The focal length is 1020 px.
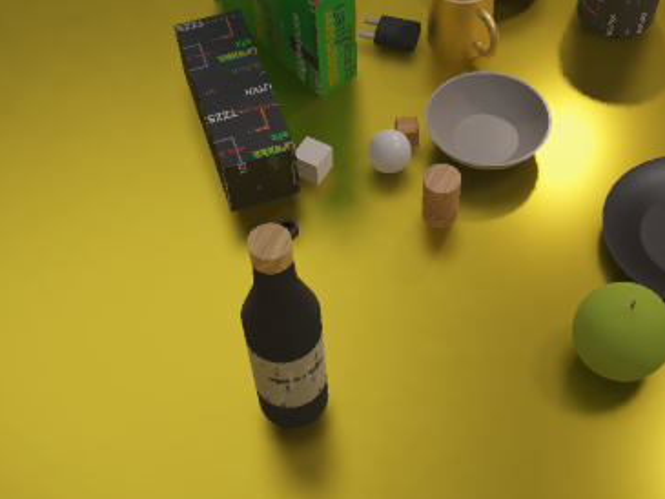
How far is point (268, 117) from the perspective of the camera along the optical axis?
96.6 cm

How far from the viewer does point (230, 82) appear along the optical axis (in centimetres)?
99.3

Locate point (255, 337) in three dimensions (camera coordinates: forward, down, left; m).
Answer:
(0.747, 0.064, 0.056)

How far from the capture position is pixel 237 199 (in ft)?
3.204

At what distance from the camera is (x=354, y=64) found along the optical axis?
3.511 ft

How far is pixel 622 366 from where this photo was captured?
32.44 inches

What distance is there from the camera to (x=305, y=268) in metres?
0.949

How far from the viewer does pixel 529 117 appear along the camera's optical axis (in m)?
1.022

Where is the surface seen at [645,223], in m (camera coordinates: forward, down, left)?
(0.959, -0.025, -0.296)

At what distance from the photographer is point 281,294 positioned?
713 millimetres

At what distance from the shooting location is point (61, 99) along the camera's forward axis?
1.083 m
